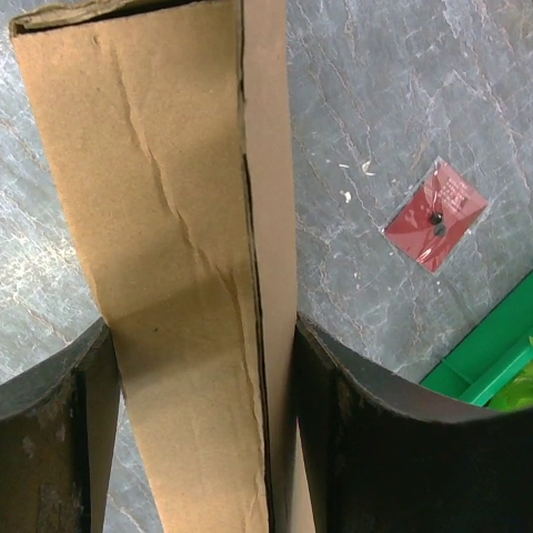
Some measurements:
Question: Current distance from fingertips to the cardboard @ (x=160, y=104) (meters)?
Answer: 0.075 m

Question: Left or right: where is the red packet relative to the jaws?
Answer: Right

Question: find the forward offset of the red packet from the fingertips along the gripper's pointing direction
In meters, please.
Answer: 0.163 m

